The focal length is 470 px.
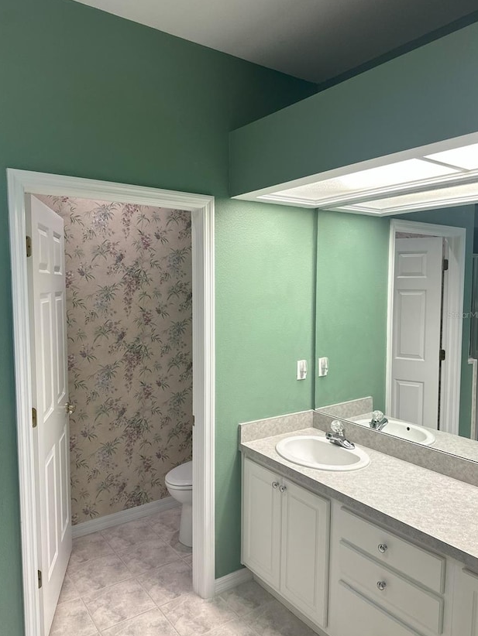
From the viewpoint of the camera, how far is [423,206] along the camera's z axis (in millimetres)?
2249

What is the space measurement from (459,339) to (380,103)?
42.4 inches

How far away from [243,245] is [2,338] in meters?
1.26

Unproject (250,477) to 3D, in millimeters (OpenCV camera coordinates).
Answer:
(63, 865, 2550)

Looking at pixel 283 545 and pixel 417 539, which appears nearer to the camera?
pixel 417 539

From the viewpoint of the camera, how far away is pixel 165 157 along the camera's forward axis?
2234 mm

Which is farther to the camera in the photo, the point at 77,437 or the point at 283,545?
the point at 77,437

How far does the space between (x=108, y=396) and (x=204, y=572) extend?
134 cm

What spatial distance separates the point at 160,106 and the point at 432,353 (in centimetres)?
175

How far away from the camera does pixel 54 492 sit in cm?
241

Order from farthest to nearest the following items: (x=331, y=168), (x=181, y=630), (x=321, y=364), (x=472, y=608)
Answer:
(x=321, y=364) > (x=181, y=630) > (x=331, y=168) > (x=472, y=608)

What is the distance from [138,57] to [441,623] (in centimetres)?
256

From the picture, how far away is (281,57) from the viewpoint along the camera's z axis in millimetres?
2453

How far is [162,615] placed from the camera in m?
2.40

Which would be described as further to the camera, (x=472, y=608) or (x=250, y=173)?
(x=250, y=173)

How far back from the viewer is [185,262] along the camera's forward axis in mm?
3579

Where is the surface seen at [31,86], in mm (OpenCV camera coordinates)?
(-833, -932, 1871)

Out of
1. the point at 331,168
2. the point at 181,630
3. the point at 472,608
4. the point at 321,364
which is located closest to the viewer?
the point at 472,608

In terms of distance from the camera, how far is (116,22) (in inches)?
81.0

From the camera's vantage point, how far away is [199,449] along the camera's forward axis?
8.17 feet

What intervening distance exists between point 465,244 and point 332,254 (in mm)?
813

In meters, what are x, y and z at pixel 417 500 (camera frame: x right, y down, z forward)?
(0.70, 0.72, 1.84)

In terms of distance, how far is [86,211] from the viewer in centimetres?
310
